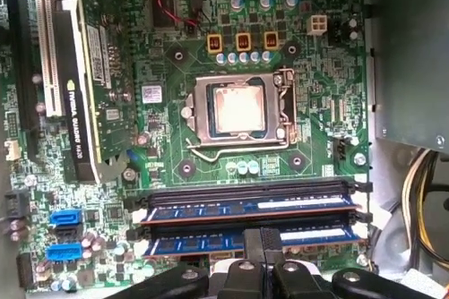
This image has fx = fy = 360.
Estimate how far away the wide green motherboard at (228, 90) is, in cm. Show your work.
Real span ≈ 24.4 cm
Opposite edges: (2, 107), (365, 80)
Span in the image = sqrt((365 - 2)^2 + (107 - 80)^2) = 364 px
Distance from the camera = focal length * real span / span in the image = 360 * 24.4 / 364 = 24.1 cm
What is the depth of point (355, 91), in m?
0.240
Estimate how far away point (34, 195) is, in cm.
23.9
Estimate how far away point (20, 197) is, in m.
0.230
